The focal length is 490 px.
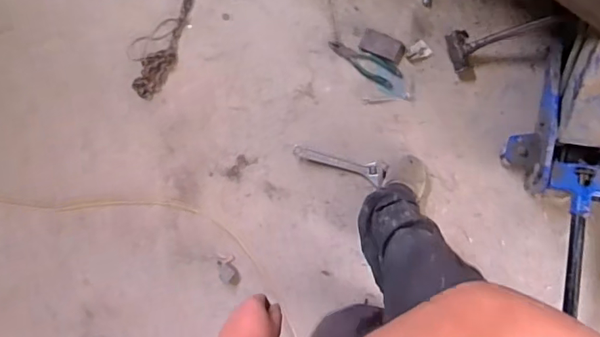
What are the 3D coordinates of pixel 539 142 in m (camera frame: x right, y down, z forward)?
(0.610, -0.066, 1.246)

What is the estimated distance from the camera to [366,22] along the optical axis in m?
1.34

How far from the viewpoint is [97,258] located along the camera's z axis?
4.970 ft

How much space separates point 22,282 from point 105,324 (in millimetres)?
291

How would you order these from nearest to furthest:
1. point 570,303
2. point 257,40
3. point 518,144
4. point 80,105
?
1. point 570,303
2. point 518,144
3. point 257,40
4. point 80,105

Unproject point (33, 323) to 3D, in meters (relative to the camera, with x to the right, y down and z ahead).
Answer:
(-0.859, 0.499, 1.578)

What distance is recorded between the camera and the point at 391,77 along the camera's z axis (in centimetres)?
135.9

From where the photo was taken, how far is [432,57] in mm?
1361

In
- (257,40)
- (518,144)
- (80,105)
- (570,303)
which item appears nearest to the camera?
(570,303)

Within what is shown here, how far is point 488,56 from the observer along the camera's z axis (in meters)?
1.34

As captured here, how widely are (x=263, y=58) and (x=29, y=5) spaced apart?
0.77 m

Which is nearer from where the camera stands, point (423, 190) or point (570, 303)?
point (570, 303)

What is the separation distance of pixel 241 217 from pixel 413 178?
0.52 m

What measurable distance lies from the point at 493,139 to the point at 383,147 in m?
0.30

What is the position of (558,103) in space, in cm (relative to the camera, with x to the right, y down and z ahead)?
(63.5, -16.1, 120.6)

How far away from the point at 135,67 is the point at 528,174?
1157 mm

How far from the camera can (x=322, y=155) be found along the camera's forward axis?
1383 millimetres

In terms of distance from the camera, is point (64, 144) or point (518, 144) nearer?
point (518, 144)

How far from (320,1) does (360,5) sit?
114mm

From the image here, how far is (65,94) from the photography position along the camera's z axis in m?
1.56

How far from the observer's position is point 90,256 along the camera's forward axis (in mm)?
1514

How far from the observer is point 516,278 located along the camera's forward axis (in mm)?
1367
